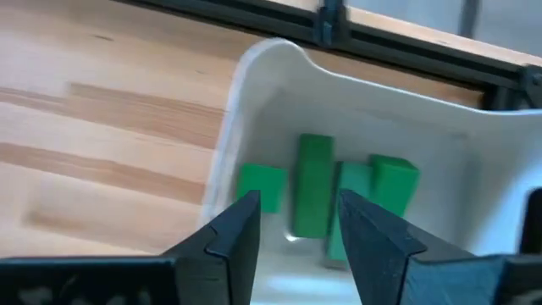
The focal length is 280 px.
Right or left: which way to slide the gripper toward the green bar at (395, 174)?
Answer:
Right for the green bar at (395, 174).
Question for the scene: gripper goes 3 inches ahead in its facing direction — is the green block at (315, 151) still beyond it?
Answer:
yes
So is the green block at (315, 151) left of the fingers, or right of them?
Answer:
That's right.
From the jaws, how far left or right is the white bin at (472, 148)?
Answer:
Just about 5.4 inches to the right.
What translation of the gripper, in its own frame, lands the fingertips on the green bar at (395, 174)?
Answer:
Shift 3.1 inches to the right, 1.3 inches down and 3.6 inches forward.
